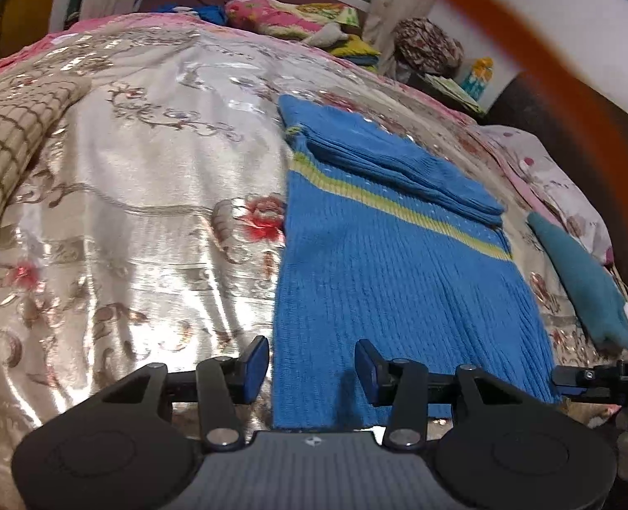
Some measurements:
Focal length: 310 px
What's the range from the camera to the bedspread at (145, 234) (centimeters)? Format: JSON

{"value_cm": 17.4}

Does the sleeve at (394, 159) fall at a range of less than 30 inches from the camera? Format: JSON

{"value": true}

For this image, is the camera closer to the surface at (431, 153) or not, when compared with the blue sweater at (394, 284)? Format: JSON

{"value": false}

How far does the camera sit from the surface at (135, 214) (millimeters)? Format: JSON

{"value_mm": 179}

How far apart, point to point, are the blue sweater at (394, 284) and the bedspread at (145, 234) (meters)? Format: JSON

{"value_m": 0.178}

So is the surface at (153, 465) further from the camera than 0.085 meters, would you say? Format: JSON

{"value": false}

